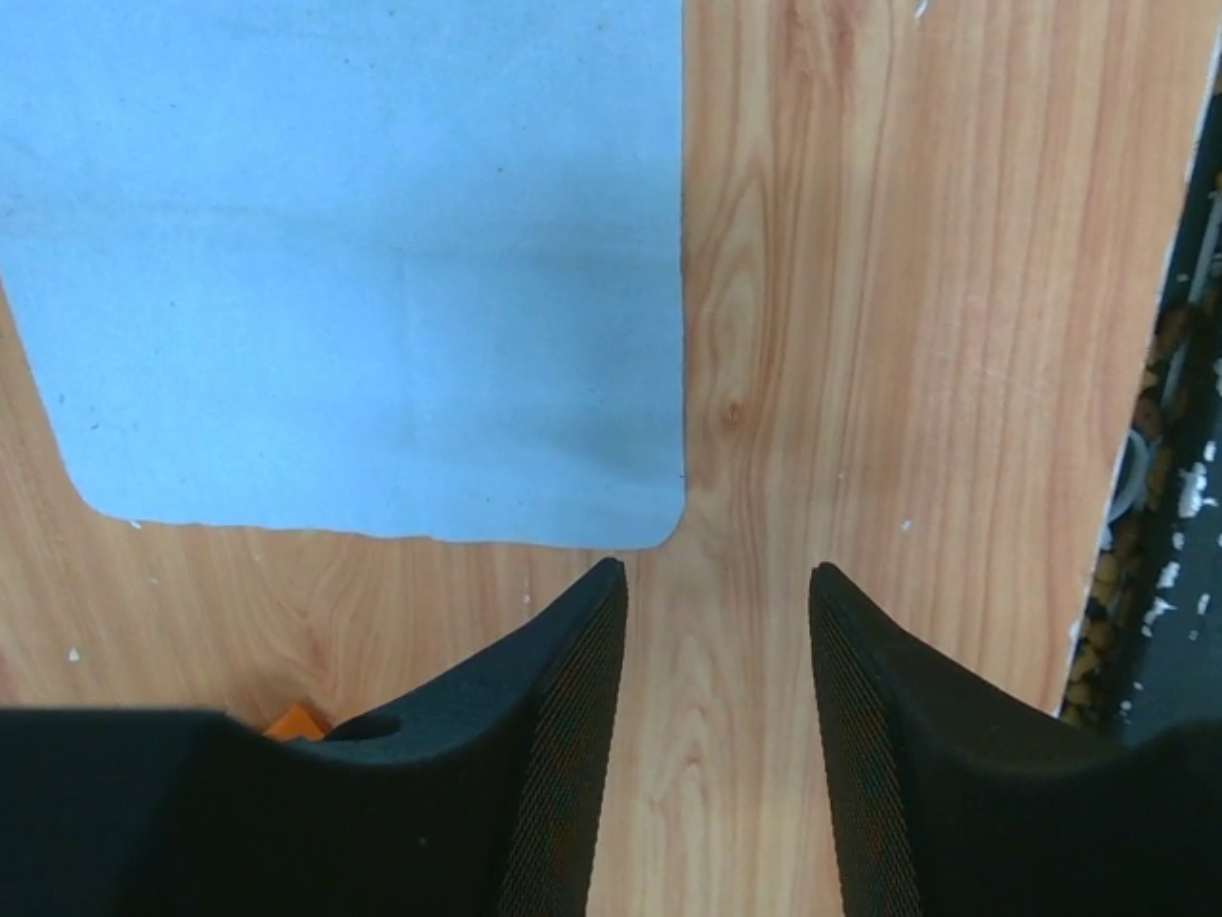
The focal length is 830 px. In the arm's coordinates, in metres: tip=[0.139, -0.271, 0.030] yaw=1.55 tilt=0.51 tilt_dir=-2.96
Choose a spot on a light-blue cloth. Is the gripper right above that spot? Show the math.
Light-blue cloth: at (329, 199)
Spot straight below the gripper: (726, 519)
Error right in the image ≈ -0.075 m
Error up in the image ≈ 0.060 m
Image right, in the arm's axes = (cos(yaw), sin(yaw)) = (cos(1.55), sin(1.55)) = (0.021, 1.000)
Image up, in the arm's axes = (-sin(yaw), cos(yaw)) = (-1.000, 0.021)
Move = error right × image right + error up × image up = -0.075 × (0.021, 1.000) + 0.060 × (-1.000, 0.021) = (-0.062, -0.074) m
New position = tip + move = (0.139, -0.271) + (-0.062, -0.074) = (0.077, -0.345) m
Length of the move = √((-0.062)² + (-0.074)²) = 0.097 m
Lined up (within 0.02 m)? 0.097 ≥ 0.02, so no
